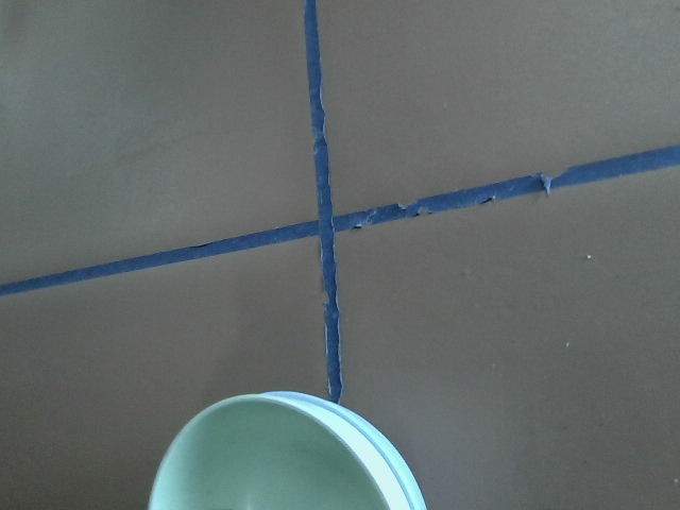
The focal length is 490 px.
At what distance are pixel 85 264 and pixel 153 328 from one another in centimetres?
9.2

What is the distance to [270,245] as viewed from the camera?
1.060 ft

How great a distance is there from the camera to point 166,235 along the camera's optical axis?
1.185ft

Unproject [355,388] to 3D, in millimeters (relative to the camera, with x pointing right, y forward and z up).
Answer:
(8, 283, -78)

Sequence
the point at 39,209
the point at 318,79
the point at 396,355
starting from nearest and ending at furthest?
the point at 396,355 < the point at 318,79 < the point at 39,209

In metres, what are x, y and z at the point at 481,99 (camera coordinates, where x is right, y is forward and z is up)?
(0.081, 0.283, 0.089)

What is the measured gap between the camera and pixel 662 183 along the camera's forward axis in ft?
0.783

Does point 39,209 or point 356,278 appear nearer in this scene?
point 356,278

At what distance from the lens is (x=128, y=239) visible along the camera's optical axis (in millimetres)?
376

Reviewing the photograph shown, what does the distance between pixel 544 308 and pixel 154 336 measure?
258 mm

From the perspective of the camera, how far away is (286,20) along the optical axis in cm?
35.0

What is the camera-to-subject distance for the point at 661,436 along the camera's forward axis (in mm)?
221

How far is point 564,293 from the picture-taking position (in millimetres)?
248

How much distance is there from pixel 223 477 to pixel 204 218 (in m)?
0.172

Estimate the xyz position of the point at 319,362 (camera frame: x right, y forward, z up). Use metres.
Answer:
(-0.013, 0.294, -0.066)

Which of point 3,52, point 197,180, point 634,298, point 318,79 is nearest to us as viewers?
point 634,298

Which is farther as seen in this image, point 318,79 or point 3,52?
point 3,52

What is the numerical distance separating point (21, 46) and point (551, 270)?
0.529 m

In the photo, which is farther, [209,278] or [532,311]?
[209,278]

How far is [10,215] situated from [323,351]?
338 mm

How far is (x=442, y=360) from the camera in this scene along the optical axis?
26.6 centimetres

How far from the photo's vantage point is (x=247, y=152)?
34.4 centimetres

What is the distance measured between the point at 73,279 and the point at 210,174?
148 millimetres
